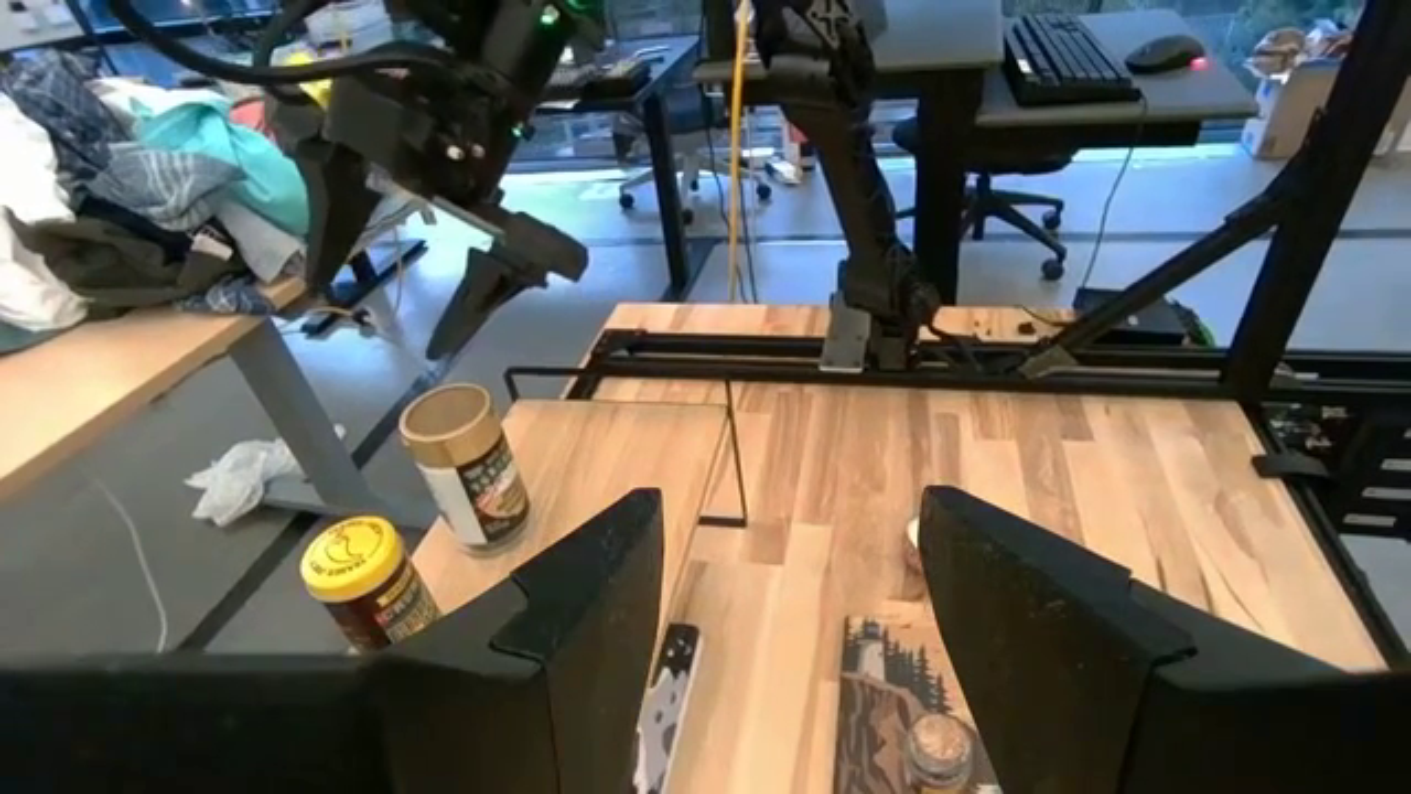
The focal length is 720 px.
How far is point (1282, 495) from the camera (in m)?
0.643
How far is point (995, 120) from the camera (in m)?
0.996
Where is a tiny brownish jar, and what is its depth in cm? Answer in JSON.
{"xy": [453, 433], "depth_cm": 43.3}
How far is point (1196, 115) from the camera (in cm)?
92.3
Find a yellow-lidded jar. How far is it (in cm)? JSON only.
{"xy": [356, 570], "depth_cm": 35.7}
